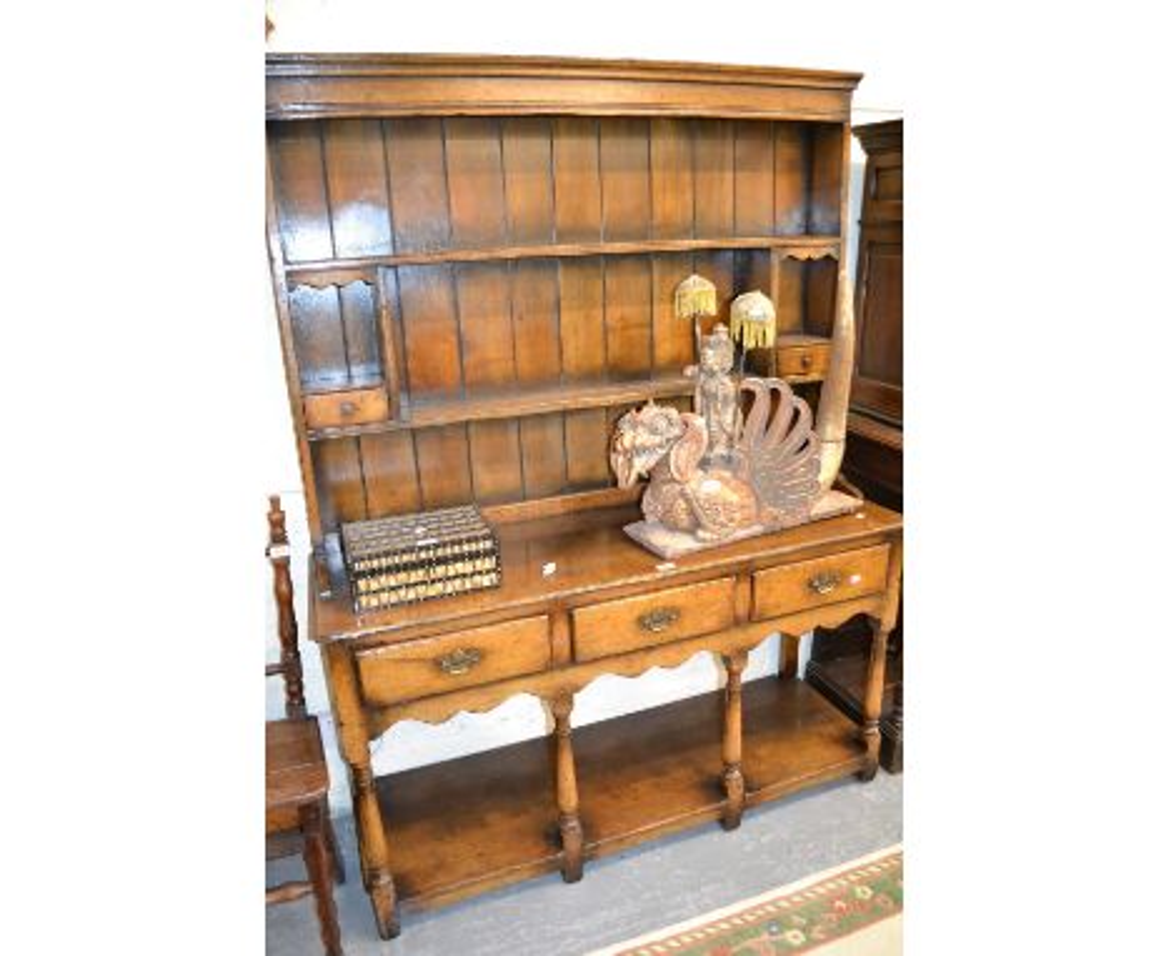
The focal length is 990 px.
Measure the width of the oak dresser at (516, 409) from the image. (Unit: feet) Answer in JSON. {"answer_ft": 4.5}
Range to the oak dresser at (516, 409)? (Unit: feet) Answer in JSON. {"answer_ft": 8.1}
distance from camera to the wooden shelf at (551, 251)? (Unit: feet) Answer in JSON. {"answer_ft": 7.9}
The oak dresser at (516, 409) — how long is it? (Unit: feet) Answer in JSON. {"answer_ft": 6.8}
